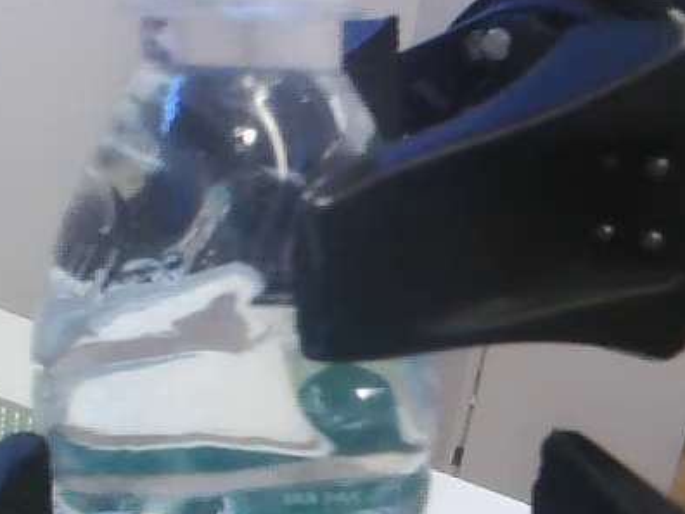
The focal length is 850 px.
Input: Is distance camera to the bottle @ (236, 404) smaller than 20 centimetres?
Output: yes
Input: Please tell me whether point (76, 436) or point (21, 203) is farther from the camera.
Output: point (21, 203)
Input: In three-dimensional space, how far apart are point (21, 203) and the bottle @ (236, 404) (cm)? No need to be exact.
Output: 141 centimetres
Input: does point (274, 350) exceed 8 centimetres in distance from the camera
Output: yes
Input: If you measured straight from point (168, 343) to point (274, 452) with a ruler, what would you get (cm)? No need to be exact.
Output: 2 centimetres
